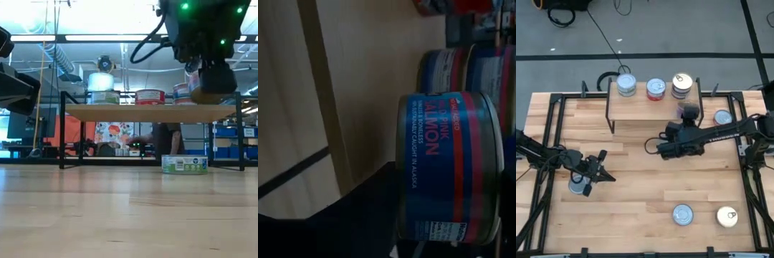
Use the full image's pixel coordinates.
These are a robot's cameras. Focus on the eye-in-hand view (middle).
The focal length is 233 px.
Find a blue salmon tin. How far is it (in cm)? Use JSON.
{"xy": [450, 166], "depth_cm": 9.2}
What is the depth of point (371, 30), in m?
0.140
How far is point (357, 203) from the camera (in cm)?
6.5
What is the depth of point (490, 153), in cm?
9.4
